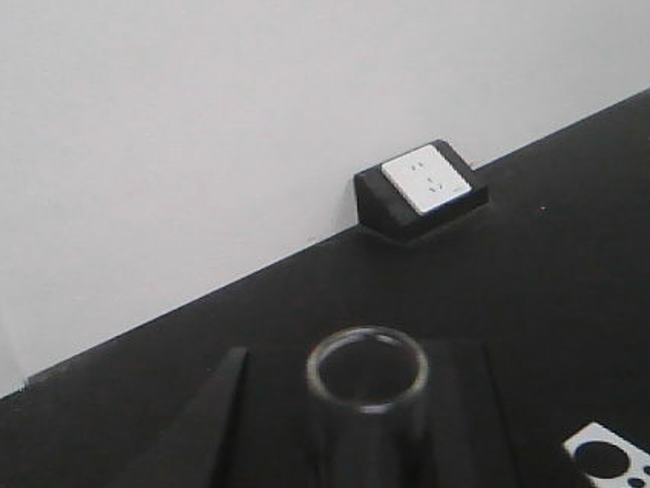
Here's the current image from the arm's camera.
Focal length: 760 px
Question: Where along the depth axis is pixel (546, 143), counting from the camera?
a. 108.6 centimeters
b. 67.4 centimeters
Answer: a.

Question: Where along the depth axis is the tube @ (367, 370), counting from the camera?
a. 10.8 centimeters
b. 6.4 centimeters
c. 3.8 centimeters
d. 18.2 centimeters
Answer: a.

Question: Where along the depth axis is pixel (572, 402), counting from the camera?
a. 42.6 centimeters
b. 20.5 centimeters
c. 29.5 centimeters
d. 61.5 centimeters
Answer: d.

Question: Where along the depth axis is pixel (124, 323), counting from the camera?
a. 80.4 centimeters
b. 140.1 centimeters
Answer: a.

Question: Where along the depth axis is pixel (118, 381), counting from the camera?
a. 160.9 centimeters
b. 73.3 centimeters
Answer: b.

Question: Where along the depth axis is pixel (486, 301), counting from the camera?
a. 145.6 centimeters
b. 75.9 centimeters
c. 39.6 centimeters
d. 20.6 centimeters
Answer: b.

